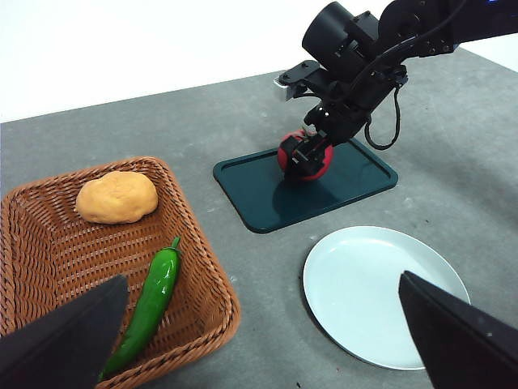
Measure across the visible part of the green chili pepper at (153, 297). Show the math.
Real span ≈ 15.0 cm
Edges: (121, 369), (180, 237)
Span in the image = √((180 − 121)² + (369 − 237)²) = 145 px
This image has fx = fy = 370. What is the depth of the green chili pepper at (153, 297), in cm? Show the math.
Distance = focal length × real span / span in the image = 370 × 15.0 / 145 = 38.3 cm
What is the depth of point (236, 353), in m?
0.37
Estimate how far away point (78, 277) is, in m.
0.42
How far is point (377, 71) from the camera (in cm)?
41.1
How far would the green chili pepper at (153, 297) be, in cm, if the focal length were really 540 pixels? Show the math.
Distance = focal length × real span / span in the image = 540 × 15.0 / 145 = 55.9 cm
